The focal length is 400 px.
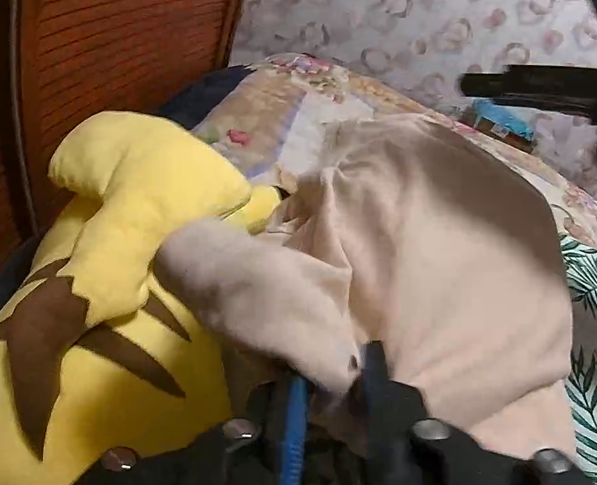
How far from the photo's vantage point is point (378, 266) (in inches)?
5.98

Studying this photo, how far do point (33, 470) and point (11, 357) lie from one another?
6.3 cm

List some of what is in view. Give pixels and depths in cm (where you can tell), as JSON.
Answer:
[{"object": "yellow plush toy", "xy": [90, 341], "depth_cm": 21.0}, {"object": "beige garment", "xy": [431, 261]}]

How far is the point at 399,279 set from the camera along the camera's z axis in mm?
147

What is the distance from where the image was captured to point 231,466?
68 millimetres

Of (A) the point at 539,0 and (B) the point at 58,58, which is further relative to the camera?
(A) the point at 539,0

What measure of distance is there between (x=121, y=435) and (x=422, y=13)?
197.7 cm

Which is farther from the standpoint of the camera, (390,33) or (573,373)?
(390,33)

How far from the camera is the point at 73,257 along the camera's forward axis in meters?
0.22

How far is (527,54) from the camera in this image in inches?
61.60

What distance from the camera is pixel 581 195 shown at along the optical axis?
3.960 ft

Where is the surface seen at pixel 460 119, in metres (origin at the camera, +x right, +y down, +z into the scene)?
(0.815, -0.638, 1.854)

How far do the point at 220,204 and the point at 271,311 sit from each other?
0.707 feet

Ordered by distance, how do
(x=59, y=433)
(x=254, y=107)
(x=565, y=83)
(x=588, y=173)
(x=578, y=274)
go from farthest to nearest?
1. (x=588, y=173)
2. (x=254, y=107)
3. (x=578, y=274)
4. (x=565, y=83)
5. (x=59, y=433)

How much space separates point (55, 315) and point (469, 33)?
199.4 centimetres

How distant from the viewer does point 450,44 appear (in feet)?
5.43

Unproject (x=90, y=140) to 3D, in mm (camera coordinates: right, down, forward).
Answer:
(-181, -88, 303)

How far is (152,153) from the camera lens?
0.976 feet
